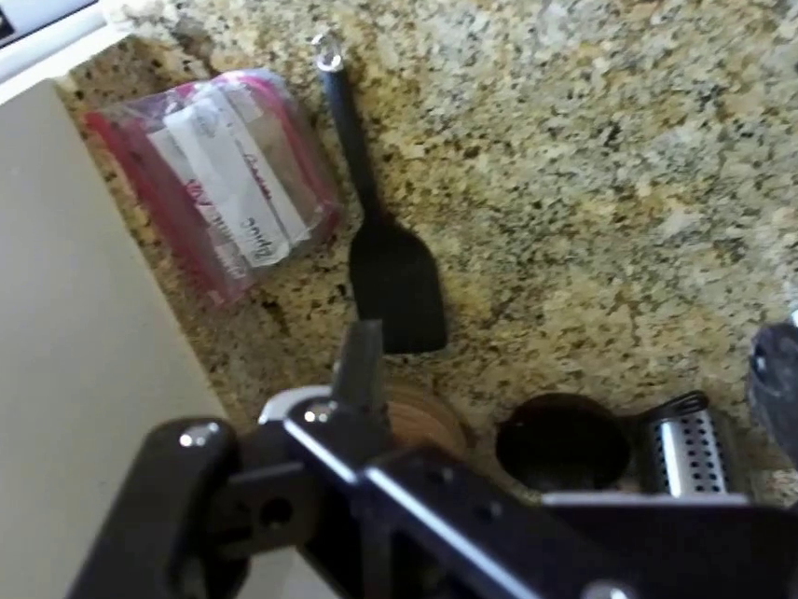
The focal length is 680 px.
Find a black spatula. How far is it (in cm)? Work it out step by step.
Pixel: (397, 283)
Edges: (338, 41), (412, 354)
Apparent size = √((412 − 338)² + (354 − 41)²) = 322 px
Real size ≈ 33.7 cm
Distance = focal length × real size / apparent size = 680 × 33.7 / 322 = 71.2 cm
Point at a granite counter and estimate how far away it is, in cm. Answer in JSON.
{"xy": [633, 142], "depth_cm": 61.2}
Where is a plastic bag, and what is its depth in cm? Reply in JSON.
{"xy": [233, 180], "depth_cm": 59.9}
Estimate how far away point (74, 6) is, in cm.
76.3
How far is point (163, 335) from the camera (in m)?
0.652
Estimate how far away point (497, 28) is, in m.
0.569
